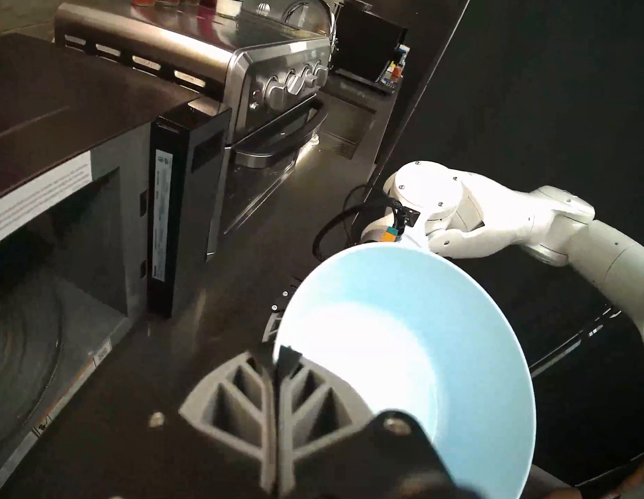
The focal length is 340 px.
Need depth of the spot at (9, 58) from the camera. Tell me briefly. -> Depth: 11.0 in.
Need depth of the spot at (192, 16) from the camera. Tell me briefly. -> Depth: 17.0 in.
Need depth of the spot at (553, 88) from the camera. Tell me briefly. -> Depth: 28.7 in.
Need depth of the spot at (69, 454) from the camera. Tell me briefly. -> Depth: 11.6 in.
Need depth of the spot at (407, 147) from the camera. Tell me briefly. -> Depth: 36.4 in.
Need depth of the spot at (150, 32) from the camera. Tell me briefly. -> Depth: 14.0 in.
